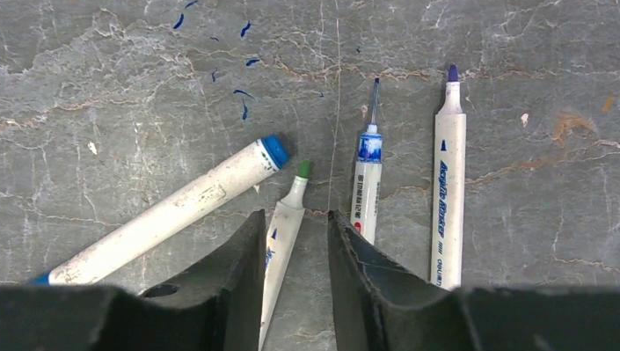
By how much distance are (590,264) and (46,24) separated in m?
0.265

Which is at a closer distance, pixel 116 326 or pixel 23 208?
pixel 116 326

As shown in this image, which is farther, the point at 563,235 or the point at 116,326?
the point at 563,235

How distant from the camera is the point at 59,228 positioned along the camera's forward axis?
0.165 m

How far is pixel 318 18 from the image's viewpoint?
159 millimetres

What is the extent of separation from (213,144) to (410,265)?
0.105 metres

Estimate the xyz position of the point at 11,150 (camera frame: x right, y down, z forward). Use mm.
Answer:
(-129, -11, 160)

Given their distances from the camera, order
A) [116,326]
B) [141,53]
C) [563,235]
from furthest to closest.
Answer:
[563,235] → [141,53] → [116,326]

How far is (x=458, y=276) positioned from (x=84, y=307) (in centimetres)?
16.5

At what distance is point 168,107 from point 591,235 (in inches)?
7.93

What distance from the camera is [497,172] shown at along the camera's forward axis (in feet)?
0.567

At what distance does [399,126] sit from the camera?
0.167 metres

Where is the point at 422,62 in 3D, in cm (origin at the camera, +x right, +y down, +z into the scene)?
(4.8, -4.8, 16.4)

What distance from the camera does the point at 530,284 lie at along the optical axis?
0.594 ft

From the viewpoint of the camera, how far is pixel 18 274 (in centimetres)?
16.7

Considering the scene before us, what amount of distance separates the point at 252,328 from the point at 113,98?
0.119 meters

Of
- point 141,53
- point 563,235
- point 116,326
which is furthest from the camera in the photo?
point 563,235

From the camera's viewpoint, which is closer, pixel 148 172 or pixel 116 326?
pixel 116 326

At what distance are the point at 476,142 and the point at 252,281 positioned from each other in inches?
4.89

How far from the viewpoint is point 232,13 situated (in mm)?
157

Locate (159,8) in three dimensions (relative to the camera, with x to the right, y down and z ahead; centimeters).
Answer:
(-6.2, -6.9, 15.5)

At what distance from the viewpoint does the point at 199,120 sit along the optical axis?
16.2 cm

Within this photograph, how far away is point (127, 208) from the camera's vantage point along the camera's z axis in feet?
0.544
